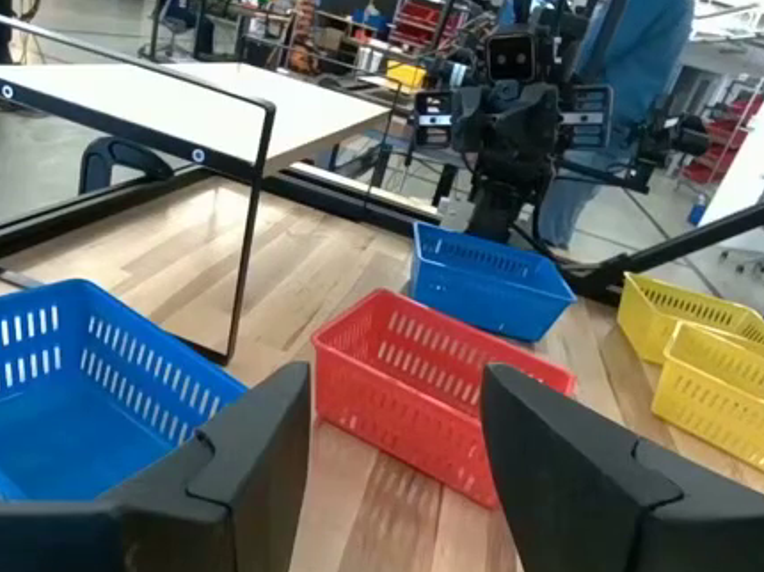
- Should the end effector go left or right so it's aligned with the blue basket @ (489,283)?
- Right.
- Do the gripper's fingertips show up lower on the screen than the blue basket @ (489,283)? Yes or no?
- Yes.
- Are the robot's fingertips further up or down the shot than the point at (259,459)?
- Up.
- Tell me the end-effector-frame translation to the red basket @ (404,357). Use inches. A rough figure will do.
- 1 in right, 6 in down and 12 in forward.
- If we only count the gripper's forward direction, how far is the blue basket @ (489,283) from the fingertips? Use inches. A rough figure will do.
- 16 in.
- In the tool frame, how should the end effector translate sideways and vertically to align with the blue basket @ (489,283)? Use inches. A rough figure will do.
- 4 in right and 5 in down.
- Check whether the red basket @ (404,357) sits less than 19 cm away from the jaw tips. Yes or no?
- No.
